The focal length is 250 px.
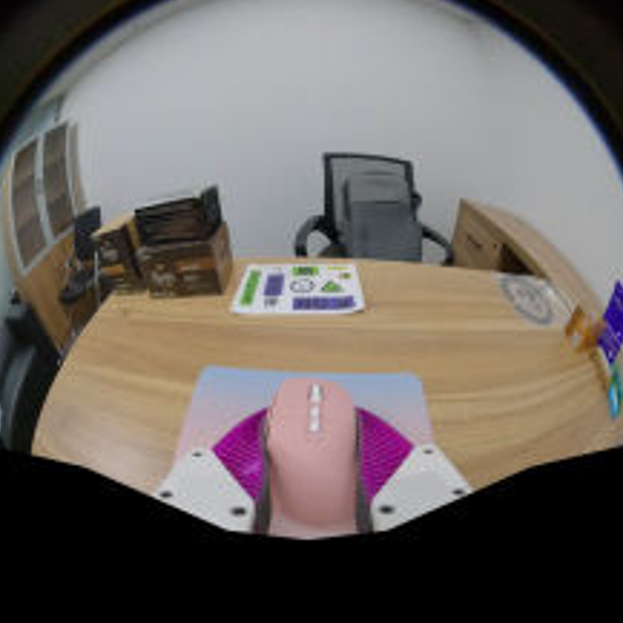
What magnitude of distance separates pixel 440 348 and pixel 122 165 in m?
2.145

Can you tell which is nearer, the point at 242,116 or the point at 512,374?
the point at 512,374

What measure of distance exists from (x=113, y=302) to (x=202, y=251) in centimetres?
26.2

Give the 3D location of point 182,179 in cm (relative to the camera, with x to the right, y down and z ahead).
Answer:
(-85.4, -87.9, 133.4)

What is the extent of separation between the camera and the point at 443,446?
8.05 inches

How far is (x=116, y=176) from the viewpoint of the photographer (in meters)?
1.237

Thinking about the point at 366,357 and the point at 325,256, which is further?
the point at 325,256

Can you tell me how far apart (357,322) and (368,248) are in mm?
667

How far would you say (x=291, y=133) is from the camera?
3.858 ft

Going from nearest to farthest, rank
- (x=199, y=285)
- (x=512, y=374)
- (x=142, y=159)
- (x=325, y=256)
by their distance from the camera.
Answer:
(x=512, y=374) → (x=199, y=285) → (x=325, y=256) → (x=142, y=159)

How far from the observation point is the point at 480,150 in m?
1.070

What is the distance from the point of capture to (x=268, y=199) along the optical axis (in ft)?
4.742

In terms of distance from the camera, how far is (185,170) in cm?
129.8

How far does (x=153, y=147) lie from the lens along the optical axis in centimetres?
115.5

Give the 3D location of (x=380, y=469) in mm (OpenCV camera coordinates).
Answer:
(28, 64, 85)

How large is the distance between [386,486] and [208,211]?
0.386 metres

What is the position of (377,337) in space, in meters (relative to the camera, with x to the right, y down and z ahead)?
(0.088, 0.034, 0.327)

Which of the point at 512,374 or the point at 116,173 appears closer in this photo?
the point at 512,374

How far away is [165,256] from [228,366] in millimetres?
215

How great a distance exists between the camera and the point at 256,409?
0.811ft

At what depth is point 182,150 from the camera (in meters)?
1.203

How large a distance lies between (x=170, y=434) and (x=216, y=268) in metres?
0.257

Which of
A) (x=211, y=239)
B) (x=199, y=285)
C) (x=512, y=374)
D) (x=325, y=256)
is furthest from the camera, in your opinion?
(x=325, y=256)
